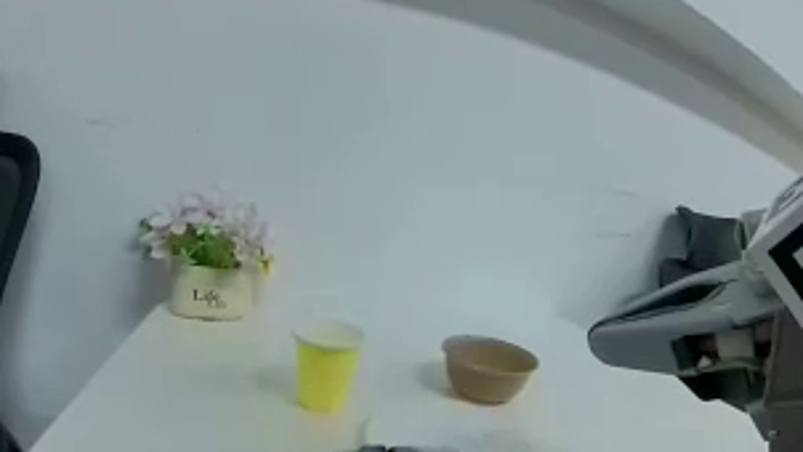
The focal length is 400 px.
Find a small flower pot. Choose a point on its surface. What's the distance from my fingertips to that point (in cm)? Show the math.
Where the fingertips would meet: pixel (412, 440), depth ~ 11.0 cm
Small flower pot: pixel (211, 296), depth ~ 55.6 cm
Forward = object depth - fingertip depth = 55.6 - 11.0 = 44.6 cm
Right of the fingertips ~ -26.1 cm
Down from the fingertips ~ 0.5 cm
Total distance = sqrt(forward**2 + right**2 + down**2) = sqrt(44.6**2 + (-26.1)**2 + 0.5**2) = 51.7 cm
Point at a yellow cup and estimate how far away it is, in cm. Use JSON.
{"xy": [317, 394], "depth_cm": 36.7}
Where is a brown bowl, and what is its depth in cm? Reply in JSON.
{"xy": [477, 376], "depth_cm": 41.8}
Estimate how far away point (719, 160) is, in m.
0.937
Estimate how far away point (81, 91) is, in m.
0.551
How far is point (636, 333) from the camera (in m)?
0.209
